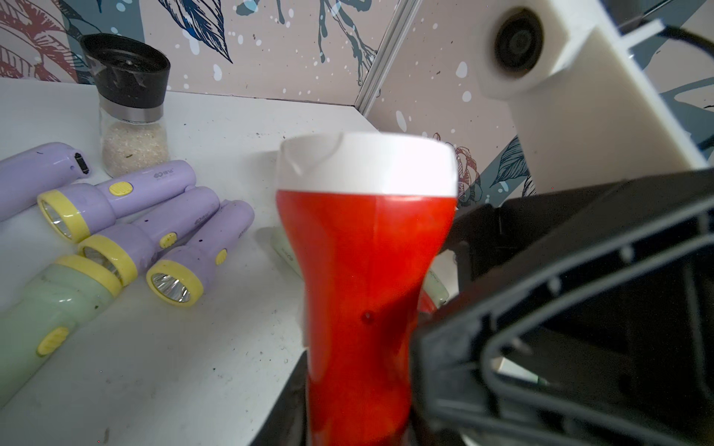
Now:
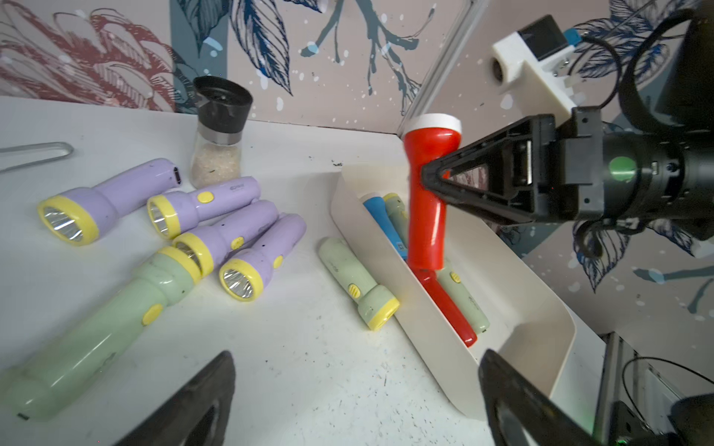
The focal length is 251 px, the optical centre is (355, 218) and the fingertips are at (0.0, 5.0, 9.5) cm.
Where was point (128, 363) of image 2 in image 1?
[28, 402]
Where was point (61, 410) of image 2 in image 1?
out of view
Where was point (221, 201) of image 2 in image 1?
[143, 191]
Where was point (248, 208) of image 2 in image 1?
[181, 197]
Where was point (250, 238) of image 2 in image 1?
[185, 233]
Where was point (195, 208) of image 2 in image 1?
[108, 203]
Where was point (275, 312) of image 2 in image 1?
[221, 313]
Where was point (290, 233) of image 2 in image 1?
[235, 223]
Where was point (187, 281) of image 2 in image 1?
[101, 294]
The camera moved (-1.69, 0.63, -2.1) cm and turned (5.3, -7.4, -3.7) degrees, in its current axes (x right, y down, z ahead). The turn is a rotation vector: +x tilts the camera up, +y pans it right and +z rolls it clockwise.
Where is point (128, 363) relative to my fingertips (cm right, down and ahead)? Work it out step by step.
In image 1: (28, 402)
Lens distortion: small
Without the rotation = (28, 402) rotated by (-5.3, 7.4, 3.7) degrees = (76, 390)
Parallax in x = 76 - 128 = -52 px
Pixels from centre = 76 - 355 = -279 px
Depth = (focal length * move right - pixels from centre * move ahead) / parallax = (251 * (-1.69) - (-279) * (-2.1)) / (-52) = (-424.19 - 585.9) / (-52) = -1010.09 / (-52) = 19.4 cm
Right of the camera ≈ -17.6 cm
Down from the camera ≈ 10.6 cm
From the fingertips = (right, down, depth) - fingertips = (-17.6, 10.6, 19.4) - (0.0, 5.0, 9.5) = (-17.6, 5.6, 9.9) cm
Between the fingers? no
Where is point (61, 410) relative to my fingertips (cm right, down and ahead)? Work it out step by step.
In image 1: out of view, so can't triangulate
Depth by eye ≈ 15.8 cm
Right of the camera ≈ -18.6 cm
Down from the camera ≈ 11.4 cm
From the fingertips = (right, down, depth) - fingertips = (-18.6, 11.4, 15.8) - (0.0, 5.0, 9.5) = (-18.6, 6.4, 6.3) cm
Between the fingers? no
